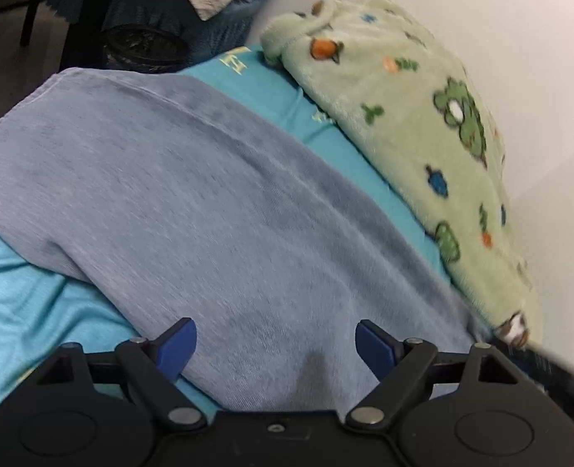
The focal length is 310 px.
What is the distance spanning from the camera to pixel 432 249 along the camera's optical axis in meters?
0.453

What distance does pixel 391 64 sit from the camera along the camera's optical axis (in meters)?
0.476

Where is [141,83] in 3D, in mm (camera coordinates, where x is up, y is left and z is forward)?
(147, 139, 251)

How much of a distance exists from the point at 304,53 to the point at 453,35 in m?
0.733

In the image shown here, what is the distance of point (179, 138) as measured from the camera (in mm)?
235

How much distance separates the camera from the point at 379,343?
11.2 centimetres

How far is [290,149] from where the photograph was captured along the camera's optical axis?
0.874ft

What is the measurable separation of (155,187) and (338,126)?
1.199 feet

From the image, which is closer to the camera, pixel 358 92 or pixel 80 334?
pixel 80 334

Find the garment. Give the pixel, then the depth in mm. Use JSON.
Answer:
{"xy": [202, 224], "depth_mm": 203}

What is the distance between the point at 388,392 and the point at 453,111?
59.6 centimetres

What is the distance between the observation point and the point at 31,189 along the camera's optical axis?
0.150 m

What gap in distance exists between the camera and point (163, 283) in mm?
170

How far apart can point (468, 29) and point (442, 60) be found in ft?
1.533

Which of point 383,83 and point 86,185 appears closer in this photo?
point 86,185

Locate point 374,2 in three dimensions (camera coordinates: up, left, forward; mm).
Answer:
(673, -258, 687)

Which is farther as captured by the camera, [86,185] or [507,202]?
[507,202]

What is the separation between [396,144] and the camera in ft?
1.509
